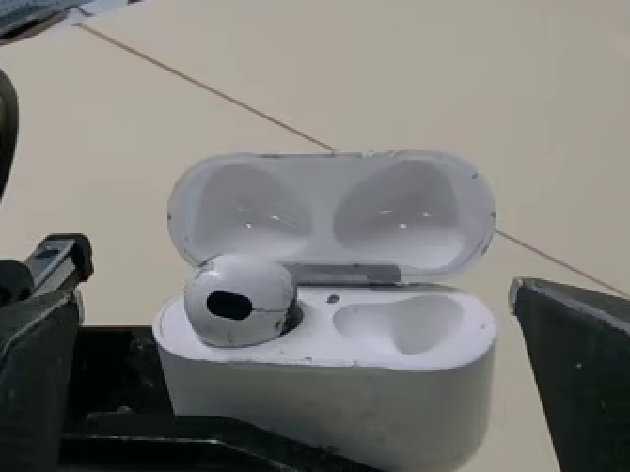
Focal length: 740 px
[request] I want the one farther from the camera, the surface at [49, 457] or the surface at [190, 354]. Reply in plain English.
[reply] The surface at [190, 354] is further away.
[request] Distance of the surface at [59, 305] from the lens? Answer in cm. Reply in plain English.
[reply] It's about 8.8 centimeters away.
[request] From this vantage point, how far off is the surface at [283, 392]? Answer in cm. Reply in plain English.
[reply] That's 10.4 centimeters.
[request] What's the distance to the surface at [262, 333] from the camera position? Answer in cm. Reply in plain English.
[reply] Around 10.3 centimeters.
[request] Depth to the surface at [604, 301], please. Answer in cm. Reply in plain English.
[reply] About 9.1 centimeters.
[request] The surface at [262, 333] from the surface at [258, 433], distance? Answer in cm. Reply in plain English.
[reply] Roughly 1.4 centimeters.
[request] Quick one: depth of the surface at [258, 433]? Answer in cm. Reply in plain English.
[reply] About 10.4 centimeters.
